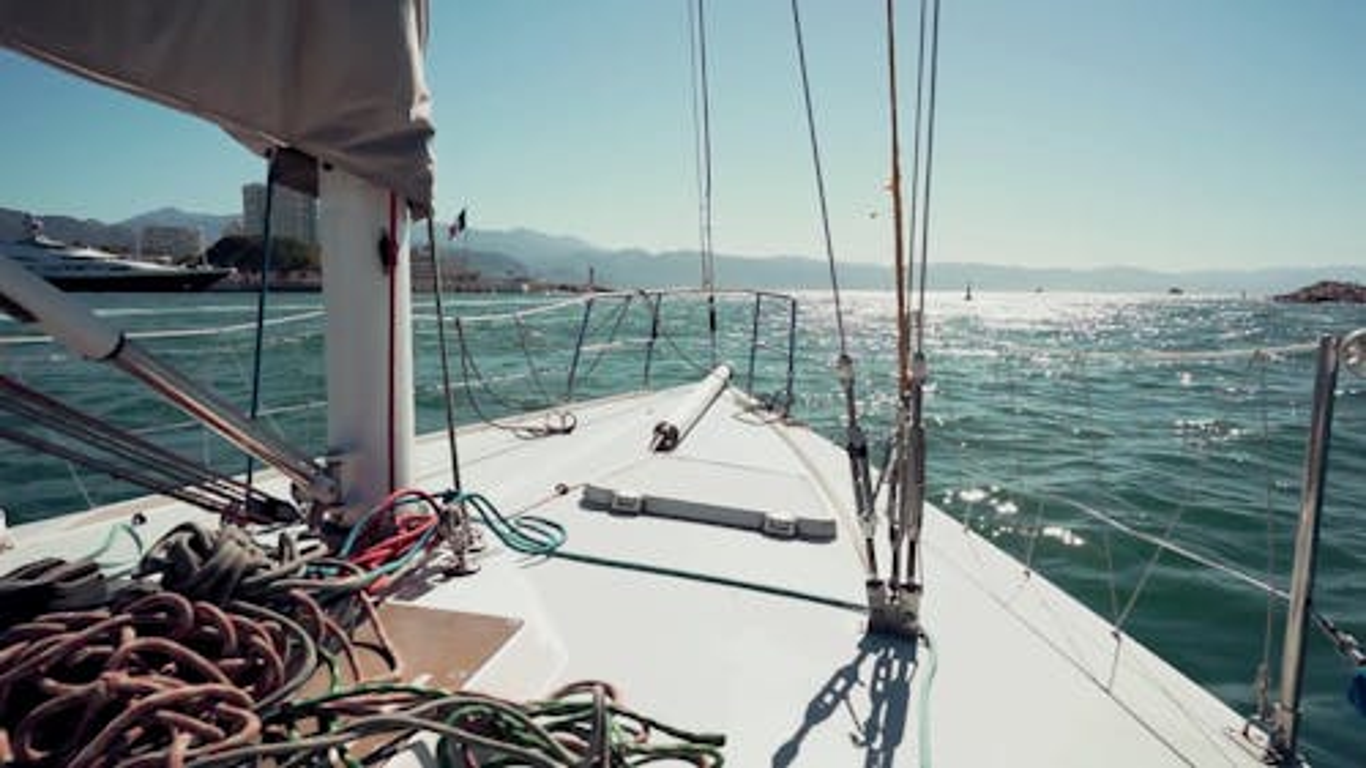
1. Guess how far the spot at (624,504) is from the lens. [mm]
approx. 2061 mm
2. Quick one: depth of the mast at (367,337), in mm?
approx. 1599 mm
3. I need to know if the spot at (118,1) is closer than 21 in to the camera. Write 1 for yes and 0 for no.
0
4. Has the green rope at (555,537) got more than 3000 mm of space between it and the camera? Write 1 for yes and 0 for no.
0
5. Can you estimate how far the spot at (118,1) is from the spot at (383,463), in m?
approx. 0.853 m
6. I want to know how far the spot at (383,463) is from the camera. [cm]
approx. 166.6 cm
